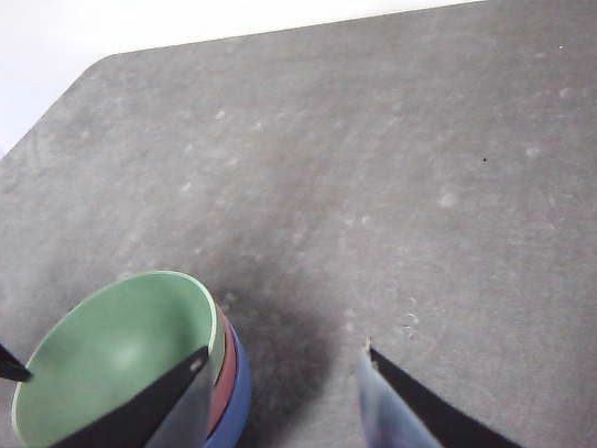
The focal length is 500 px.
Query: Left/right offset of the red bowl @ (225, 384) with respect to the end effector?
Result: Left by 0.039 metres.
Query: Hey, is the green bowl @ (127, 335) within 0.53 metres of your fingertips right now? (yes/no)
Result: Yes.
Query: How far up or down in the gripper frame must the TCP shift to be aligned with the red bowl @ (225, 384)?
Result: Down by 0.118 metres.
Query: wrist cam: the blue bowl @ (225, 437) above or below the jaws' center line, how far
Result: Down by 0.157 metres.
Query: Is the blue bowl @ (225, 437) to the gripper's left or to its right?
Result: Left.
Query: Distance the end effector must still advance to come level with the red bowl @ (225, 384)?
Result: 0.156 metres.
